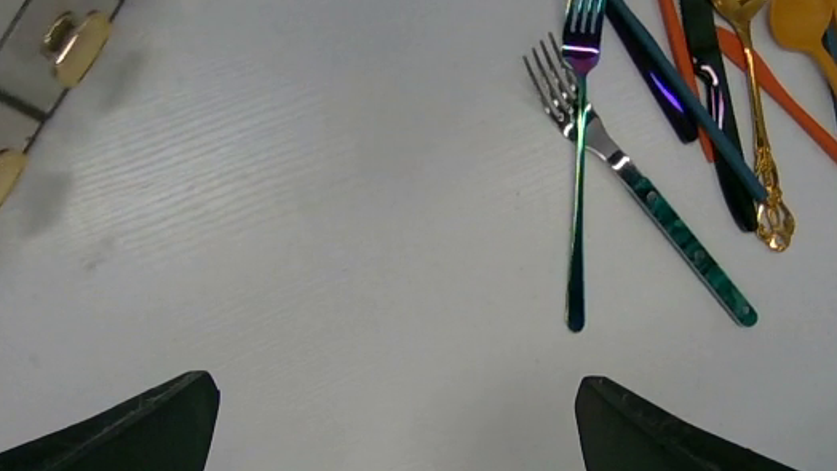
Only counting the approach direction, the gold spoon at column 746, row 19 is forward of the fingertip plane by 29 centimetres.
I need to move sideways to line up with the iridescent fork at column 579, row 165, and the move is 10 centimetres to the right.
From the hand's current position, the teal patterned handle at column 650, row 198 is to the right.
The left-right offset of the gold spoon at column 746, row 19 with respect to the end effector is 20 centimetres to the right.
Looking down the gripper's axis, the fingertips are behind the iridescent fork at column 579, row 165 by 22 centimetres.
